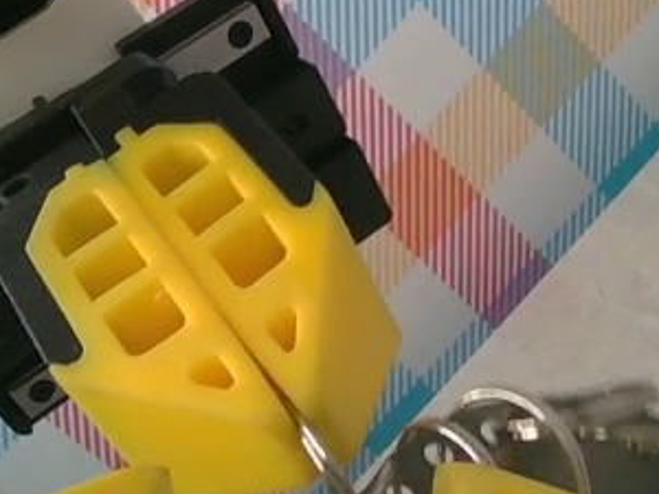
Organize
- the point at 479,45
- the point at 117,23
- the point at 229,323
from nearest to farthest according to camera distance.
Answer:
1. the point at 229,323
2. the point at 117,23
3. the point at 479,45

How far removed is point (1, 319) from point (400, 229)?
680mm

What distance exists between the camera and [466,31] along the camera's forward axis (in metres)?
0.81

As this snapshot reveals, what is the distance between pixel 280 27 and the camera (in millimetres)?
189

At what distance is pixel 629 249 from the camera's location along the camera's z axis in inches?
29.26

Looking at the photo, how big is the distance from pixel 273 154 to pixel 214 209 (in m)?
0.01

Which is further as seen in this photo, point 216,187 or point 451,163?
point 451,163

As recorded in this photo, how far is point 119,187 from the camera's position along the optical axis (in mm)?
144

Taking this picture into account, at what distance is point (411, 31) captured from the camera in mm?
799

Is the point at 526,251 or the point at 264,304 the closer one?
the point at 264,304

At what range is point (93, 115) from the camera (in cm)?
15.6

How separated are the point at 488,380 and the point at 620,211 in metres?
0.19

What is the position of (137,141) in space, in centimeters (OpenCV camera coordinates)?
(-3.4, -1.9, 15.0)

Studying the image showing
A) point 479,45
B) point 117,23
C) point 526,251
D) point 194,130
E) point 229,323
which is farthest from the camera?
point 526,251

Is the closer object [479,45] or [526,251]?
[479,45]

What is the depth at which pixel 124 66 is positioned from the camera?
166 mm

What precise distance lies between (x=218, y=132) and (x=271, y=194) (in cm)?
1.8

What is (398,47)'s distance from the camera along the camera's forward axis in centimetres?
80.0

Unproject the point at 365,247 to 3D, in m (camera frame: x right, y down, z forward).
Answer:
(0.034, -0.001, 0.837)

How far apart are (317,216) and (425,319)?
744 mm

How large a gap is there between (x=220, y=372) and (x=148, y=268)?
21 millimetres

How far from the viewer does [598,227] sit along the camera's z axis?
0.80 m

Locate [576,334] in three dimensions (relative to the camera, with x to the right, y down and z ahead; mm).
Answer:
(199, 70, 716)
